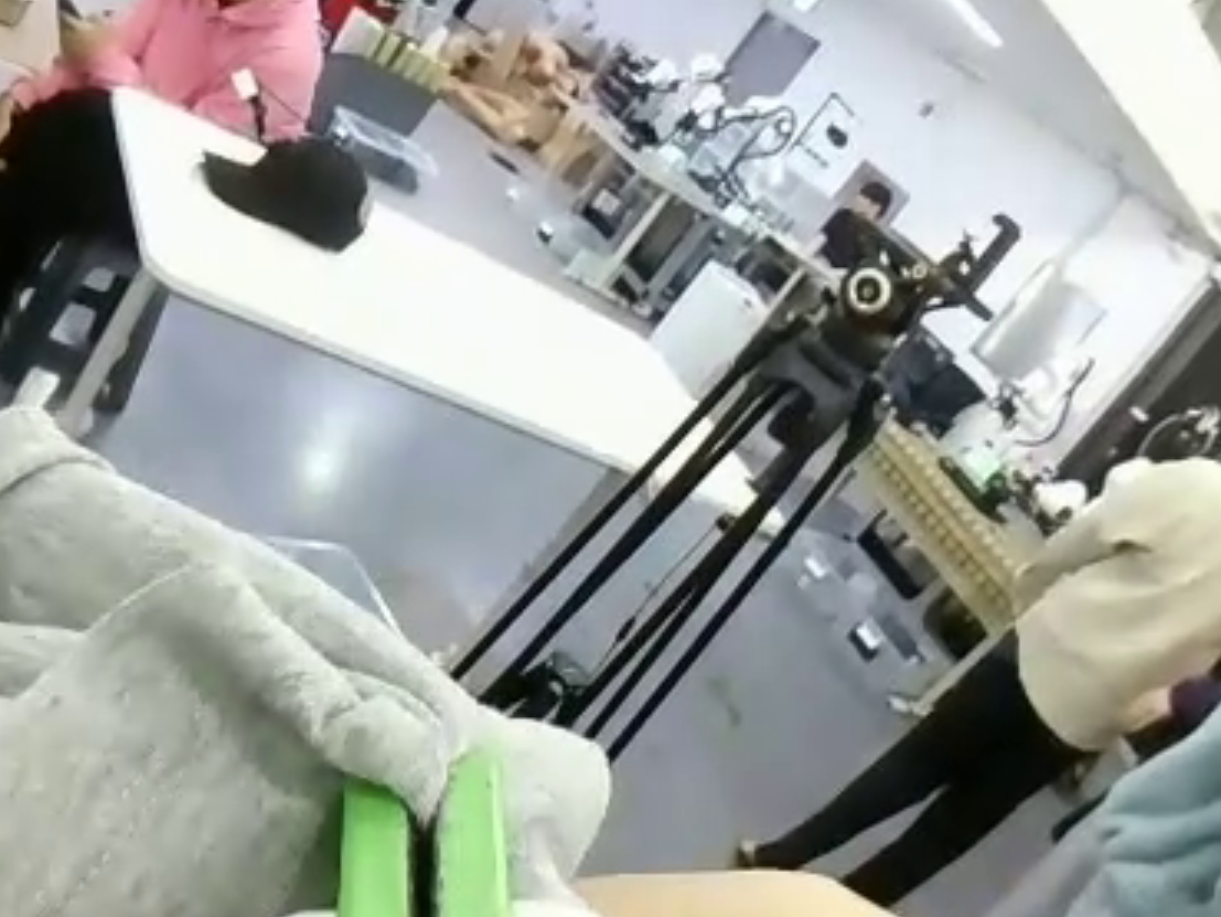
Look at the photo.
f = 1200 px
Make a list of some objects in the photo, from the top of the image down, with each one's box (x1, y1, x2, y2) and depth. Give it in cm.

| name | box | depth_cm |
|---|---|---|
| black cap | [202, 136, 371, 252] | 157.4 |
| black tripod | [453, 215, 1019, 758] | 102.6 |

